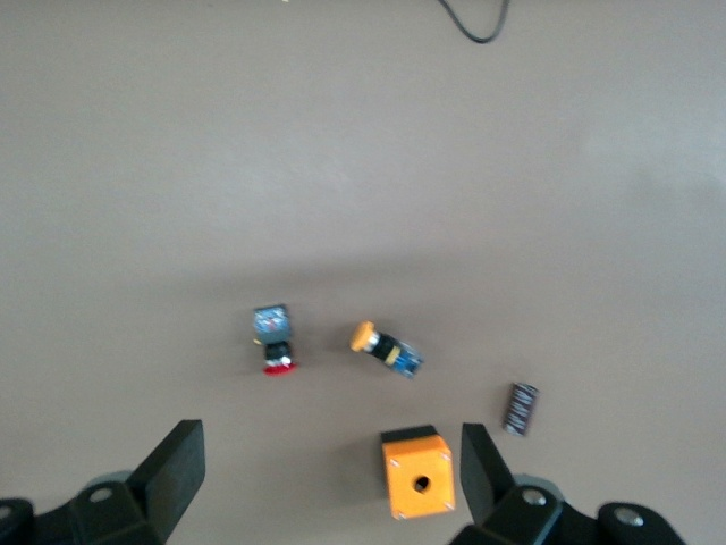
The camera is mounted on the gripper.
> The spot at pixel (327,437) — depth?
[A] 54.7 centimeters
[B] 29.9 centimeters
A
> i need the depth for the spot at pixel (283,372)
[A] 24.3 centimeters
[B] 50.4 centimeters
B
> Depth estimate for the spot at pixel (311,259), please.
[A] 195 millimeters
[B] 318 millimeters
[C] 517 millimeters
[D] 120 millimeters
C
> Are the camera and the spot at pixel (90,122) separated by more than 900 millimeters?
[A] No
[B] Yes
A
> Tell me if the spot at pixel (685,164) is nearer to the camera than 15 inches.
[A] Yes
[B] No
B
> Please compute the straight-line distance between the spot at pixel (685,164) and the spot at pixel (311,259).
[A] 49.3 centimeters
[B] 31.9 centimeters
A
